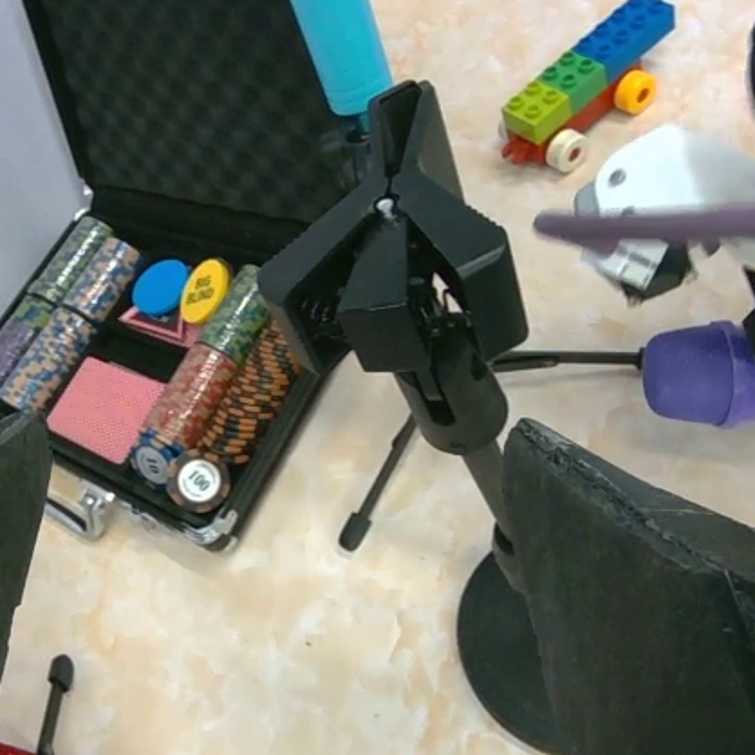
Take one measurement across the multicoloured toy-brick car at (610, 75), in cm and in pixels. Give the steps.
Physical span ≈ 14.3 cm
Edge pixels: (510, 161), (675, 21)
Span in pixels = √((675 − 510)² + (161 − 21)²) = 216 px
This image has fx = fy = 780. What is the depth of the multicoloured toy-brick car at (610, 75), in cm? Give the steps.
Distance = focal length × physical span / span in pixels = 780 × 14.3 / 216 = 51.6 cm
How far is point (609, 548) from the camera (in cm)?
10.0
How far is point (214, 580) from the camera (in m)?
0.483
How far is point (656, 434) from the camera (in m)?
0.419
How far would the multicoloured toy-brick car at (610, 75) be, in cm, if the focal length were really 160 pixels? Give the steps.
Distance = focal length × physical span / span in pixels = 160 × 14.3 / 216 = 10.6 cm
